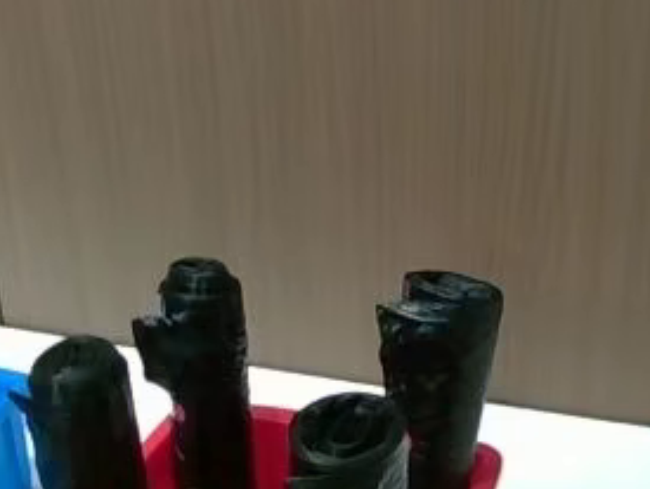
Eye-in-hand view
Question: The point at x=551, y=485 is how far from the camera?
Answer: roughly 55.1 cm

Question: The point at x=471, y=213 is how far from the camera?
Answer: roughly 60.0 cm

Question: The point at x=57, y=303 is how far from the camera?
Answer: roughly 74.9 cm

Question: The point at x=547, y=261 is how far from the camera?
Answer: roughly 59.3 cm

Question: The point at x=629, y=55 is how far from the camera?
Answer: roughly 53.1 cm

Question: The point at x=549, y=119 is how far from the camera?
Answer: roughly 56.1 cm

